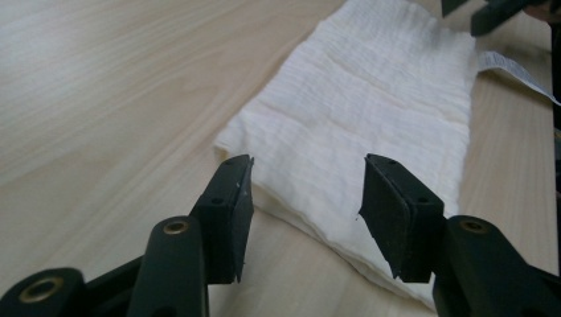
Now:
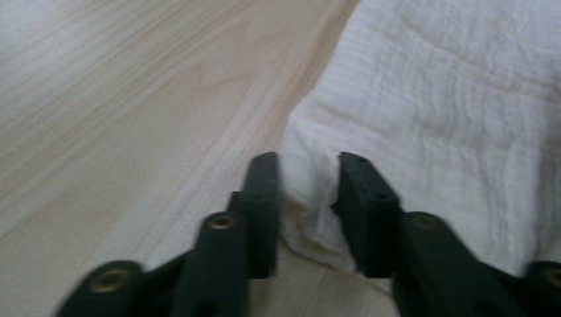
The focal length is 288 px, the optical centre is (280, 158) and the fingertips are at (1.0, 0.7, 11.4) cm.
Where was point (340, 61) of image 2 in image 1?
[278, 77]
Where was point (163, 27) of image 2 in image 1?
[160, 52]
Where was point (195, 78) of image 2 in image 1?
[178, 86]
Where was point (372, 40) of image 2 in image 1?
[304, 67]
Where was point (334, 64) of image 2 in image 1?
[274, 79]
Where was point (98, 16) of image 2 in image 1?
[114, 42]
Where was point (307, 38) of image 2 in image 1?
[263, 66]
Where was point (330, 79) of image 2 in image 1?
[270, 88]
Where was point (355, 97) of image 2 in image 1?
[285, 98]
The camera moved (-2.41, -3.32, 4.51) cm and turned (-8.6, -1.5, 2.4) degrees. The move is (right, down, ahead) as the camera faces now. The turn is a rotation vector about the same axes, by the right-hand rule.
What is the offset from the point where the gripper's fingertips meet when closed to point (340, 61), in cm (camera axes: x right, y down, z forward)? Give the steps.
Match in image 1: (278, 77)
Lens distortion: small
Corrected for the turn = (278, 77) rotated by (8.6, 1.5, -2.4) degrees = (281, 28)
Shift in x = 281 − 340 = -59 px
Pixels from centre = 281 − 280 = 1 px
Depth = (focal length × move right − pixels from centre × move ahead) ÷ shift = (288 × (-2.41) − 1 × 4.51) ÷ (-59) = (-694.08 − 4.51) ÷ (-59) = -698.59 ÷ (-59) = 11.8 cm
Right of the camera = (x − centre x) × depth ÷ focal length = (340 − 280) × 11.8 ÷ 288 = 2.5 cm
Down from the camera = (y − centre y) × depth ÷ focal length = (61 − 158) × 11.8 ÷ 288 = -4.0 cm
From the fingertips = (right, down, depth) − fingertips = (2.5, -4.0, 11.8) − (1.0, 0.7, 11.4) = (1.5, -4.7, 0.4) cm
Between the fingers? no
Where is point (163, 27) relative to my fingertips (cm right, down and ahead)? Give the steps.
Match in image 1: (160, 52)
Lens distortion: small
Corrected for the turn = (160, 52) rotated by (8.6, 1.5, -2.4) degrees = (155, 7)
Shift in y = 7 − 27 = -20 px
Pixels from centre = 7 − 158 = -151 px
Depth = (focal length × move down − pixels from centre × move ahead) ÷ shift = (288 × (-3.32) − (-151) × 4.51) ÷ (-20) = (-956.16 − (-681.01)) ÷ (-20) = -275.15 ÷ (-20) = 13.8 cm
Right of the camera ≈ -5.7 cm
Down from the camera ≈ -6.4 cm
From the fingertips = (right, down, depth) − fingertips = (-5.7, -6.4, 13.8) − (1.0, 0.7, 11.4) = (-6.7, -7.1, 2.4) cm
Between the fingers? no
